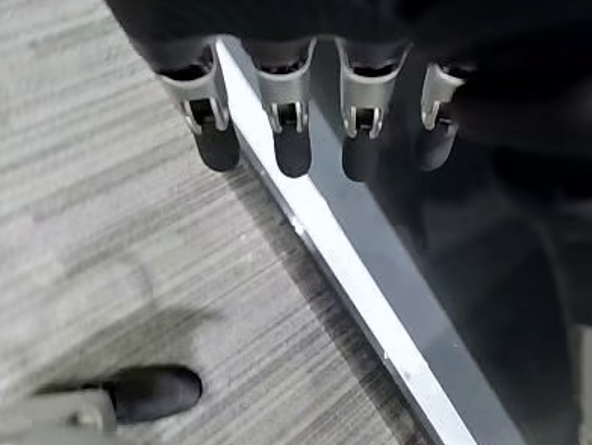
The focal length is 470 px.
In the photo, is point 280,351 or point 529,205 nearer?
point 529,205

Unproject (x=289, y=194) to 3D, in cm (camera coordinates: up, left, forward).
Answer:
(3.1, 0.5, 55.1)

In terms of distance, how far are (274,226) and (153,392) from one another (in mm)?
271

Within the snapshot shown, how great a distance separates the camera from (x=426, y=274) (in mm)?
575

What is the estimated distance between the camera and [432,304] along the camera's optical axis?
0.567 meters

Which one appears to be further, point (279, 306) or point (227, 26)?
point (279, 306)

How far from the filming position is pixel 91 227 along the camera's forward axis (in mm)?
621

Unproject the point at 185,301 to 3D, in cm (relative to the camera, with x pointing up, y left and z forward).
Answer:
(-10.5, 14.1, 62.9)

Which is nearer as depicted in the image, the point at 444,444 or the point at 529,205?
the point at 529,205

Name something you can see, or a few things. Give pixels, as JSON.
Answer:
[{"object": "floor", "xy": [15, 189]}]

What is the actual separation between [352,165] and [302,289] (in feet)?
1.703

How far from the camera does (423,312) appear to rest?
0.560 meters

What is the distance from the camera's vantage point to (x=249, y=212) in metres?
0.687

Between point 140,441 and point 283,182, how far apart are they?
1.160ft

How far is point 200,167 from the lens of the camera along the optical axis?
0.683m

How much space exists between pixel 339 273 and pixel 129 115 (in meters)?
0.352

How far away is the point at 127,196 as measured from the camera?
2.113 feet

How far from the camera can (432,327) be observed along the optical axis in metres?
0.558
